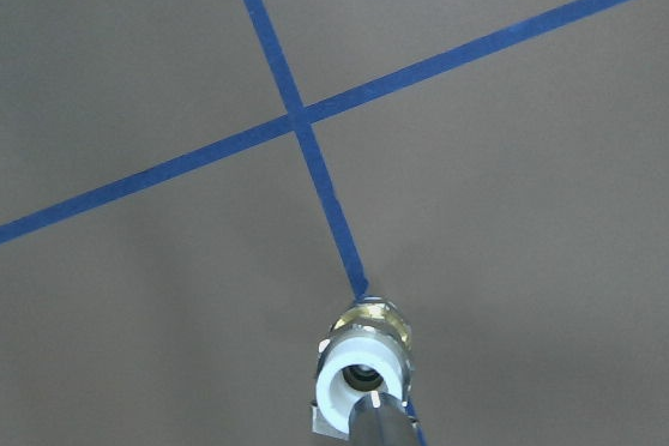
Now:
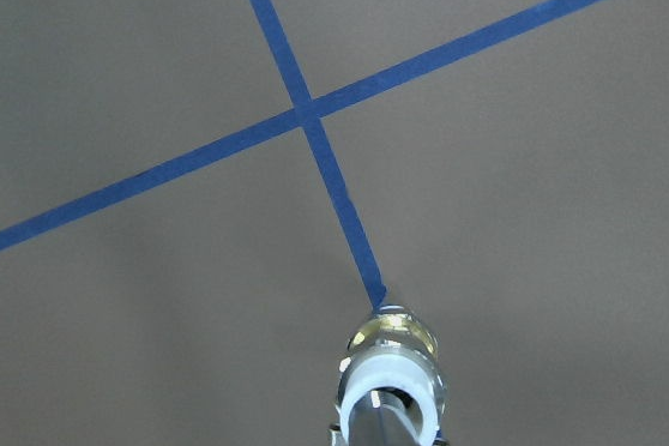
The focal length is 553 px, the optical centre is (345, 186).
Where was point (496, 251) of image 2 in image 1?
[469, 249]
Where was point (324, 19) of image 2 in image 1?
[317, 34]
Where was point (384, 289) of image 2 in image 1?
[366, 282]
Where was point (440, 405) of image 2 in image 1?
[406, 385]
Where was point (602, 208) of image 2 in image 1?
[566, 213]
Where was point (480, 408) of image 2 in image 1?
[450, 392]
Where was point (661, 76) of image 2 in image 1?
[623, 93]
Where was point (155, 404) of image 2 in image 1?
[154, 382]
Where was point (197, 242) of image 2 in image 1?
[196, 235]
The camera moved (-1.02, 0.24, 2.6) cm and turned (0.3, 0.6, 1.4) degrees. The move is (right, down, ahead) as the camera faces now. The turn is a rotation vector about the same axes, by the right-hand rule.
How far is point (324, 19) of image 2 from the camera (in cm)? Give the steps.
Same point in image 1: (317, 34)
Lens distortion: small
Corrected for the turn = (317, 34) rotated by (-0.3, -0.6, -1.4) degrees = (308, 38)
Parallax in y = 38 - 19 = 19 px
Pixels from centre = 38 - 186 = -148 px
Depth = (focal length * move down - pixels from centre * move ahead) / parallax = (553 * 0.24 - (-148) * 2.6) / 19 = (132.72 - (-384.8)) / 19 = 517.52 / 19 = 27.2 cm
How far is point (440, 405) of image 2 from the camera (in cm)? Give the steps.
Same point in image 1: (406, 385)
Lens distortion: small
Corrected for the turn = (406, 385) rotated by (-0.3, -0.6, -1.4) degrees = (405, 387)
Parallax in x = 405 - 440 = -35 px
Pixels from centre = 405 - 345 = 60 px
Depth = (focal length * move right - pixels from centre * move ahead) / parallax = (553 * (-1.02) - 60 * 2.6) / (-35) = (-564.06 - 156) / (-35) = -720.06 / (-35) = 20.6 cm
